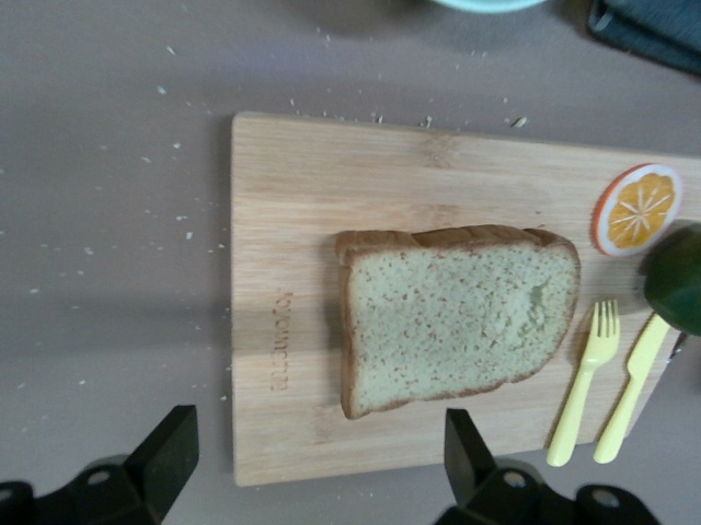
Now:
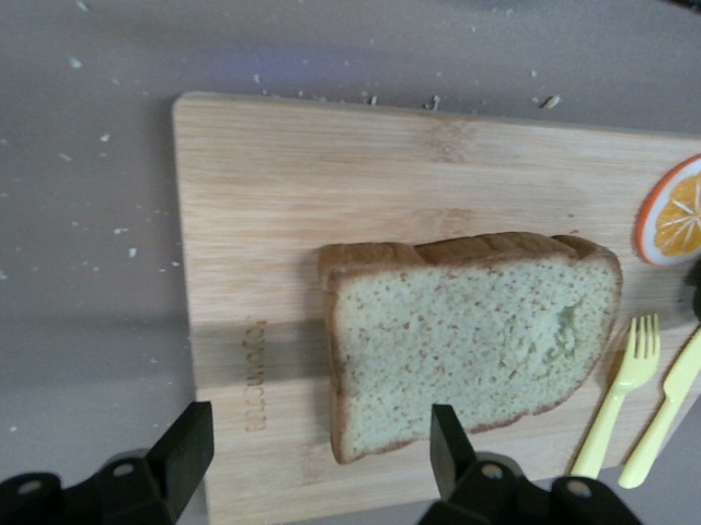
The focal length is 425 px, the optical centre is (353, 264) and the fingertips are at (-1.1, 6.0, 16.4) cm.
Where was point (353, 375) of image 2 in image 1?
[362, 338]
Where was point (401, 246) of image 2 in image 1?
[401, 233]
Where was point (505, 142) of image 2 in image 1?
[482, 153]
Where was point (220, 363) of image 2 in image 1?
[254, 328]
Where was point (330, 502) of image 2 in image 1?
[338, 462]
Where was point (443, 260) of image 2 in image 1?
[433, 244]
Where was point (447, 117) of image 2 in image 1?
[437, 133]
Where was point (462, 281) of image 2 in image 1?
[449, 261]
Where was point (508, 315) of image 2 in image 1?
[487, 291]
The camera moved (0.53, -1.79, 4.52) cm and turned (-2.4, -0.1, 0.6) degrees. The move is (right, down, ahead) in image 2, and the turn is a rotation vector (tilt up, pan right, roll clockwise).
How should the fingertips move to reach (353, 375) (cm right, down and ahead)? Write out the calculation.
In image 1: (362, 338)
Lens distortion: small
Corrected for the turn = (362, 338) rotated by (2.4, 0.1, -0.6) degrees = (363, 320)
Shift in y = 320 - 375 = -55 px
Pixels from centre = 320 - 264 = 56 px
Depth = (focal length × move down - pixels from centre × move ahead) / shift = (425 × (-1.79) - 56 × 4.52) / (-55) = (-760.75 - 253.12) / (-55) = -1013.87 / (-55) = 18.4 cm
Right of the camera = (x - centre x) × depth / focal length = (353 - 353) × 18.4 / 425 = 0.0 cm
Down from the camera = (y - centre y) × depth / focal length = (375 - 264) × 18.4 / 425 = 4.8 cm
From the fingertips = (right, down, depth) - fingertips = (0.0, 4.8, 18.4) - (-1.1, 6.0, 16.4) = (1.1, -1.2, 2.0) cm
Between the fingers? no
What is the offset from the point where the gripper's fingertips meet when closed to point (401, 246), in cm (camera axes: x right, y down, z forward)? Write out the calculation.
In image 1: (401, 233)
Lens distortion: small
Corrected for the turn = (401, 233) rotated by (2.4, 0.1, -0.6) degrees = (402, 215)
Shift in y = 215 - 246 = -31 px
Pixels from centre = 215 - 264 = -49 px
Depth = (focal length × move down - pixels from centre × move ahead) / shift = (425 × (-1.79) - (-49) × 4.52) / (-31) = (-760.75 - (-221.48)) / (-31) = -539.27 / (-31) = 17.4 cm
Right of the camera = (x - centre x) × depth / focal length = (401 - 353) × 17.4 / 425 = 2.0 cm
Down from the camera = (y - centre y) × depth / focal length = (246 - 264) × 17.4 / 425 = -0.7 cm
From the fingertips = (right, down, depth) - fingertips = (2.0, -0.7, 17.4) - (-1.1, 6.0, 16.4) = (3.1, -6.7, 1.0) cm
Between the fingers? no
